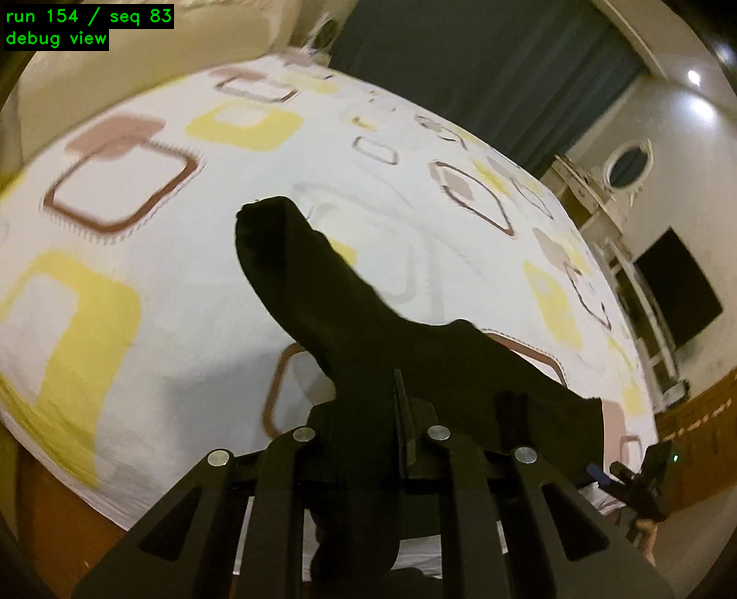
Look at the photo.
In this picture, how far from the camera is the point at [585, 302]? 25.3 inches.
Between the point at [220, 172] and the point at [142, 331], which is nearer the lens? The point at [142, 331].
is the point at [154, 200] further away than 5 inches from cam Yes.
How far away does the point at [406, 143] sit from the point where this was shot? 27.2 inches.
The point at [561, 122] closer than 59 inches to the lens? No.
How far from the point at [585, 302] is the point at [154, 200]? 38.8 inches.
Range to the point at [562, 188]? 86.6 inches.
